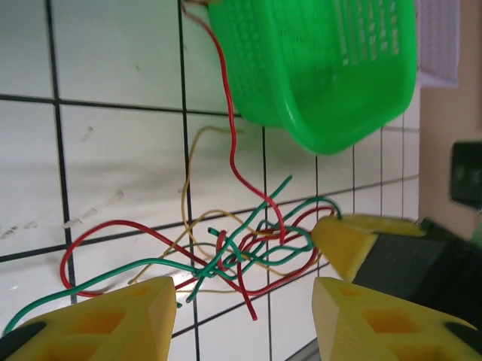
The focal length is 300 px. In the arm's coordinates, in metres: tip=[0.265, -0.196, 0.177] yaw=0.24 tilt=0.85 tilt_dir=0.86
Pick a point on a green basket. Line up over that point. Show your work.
Green basket: pixel (321, 69)
Where the gripper would land: (87, 226)
Error right in the picture ≈ 0.283 m
Error up in the picture ≈ 0.181 m
Picture right, in the arm's axes = (cos(yaw), sin(yaw)) = (cos(0.24), sin(0.24)) = (0.971, 0.238)
Picture up, in the arm's axes = (-sin(yaw), cos(yaw)) = (-0.238, 0.971)
Move = error right * picture right + error up * picture up = 0.283 * (0.971, 0.238) + 0.181 * (-0.238, 0.971) = (0.232, 0.243) m
Goal = tip + move = (0.265, -0.196) + (0.232, 0.243) = (0.497, 0.047) m
Distance to move = sqrt(0.232^2 + 0.243^2) = 0.336 m
Lined up to begin with (within 0.02 m)? 0.336 >= 0.02, so no
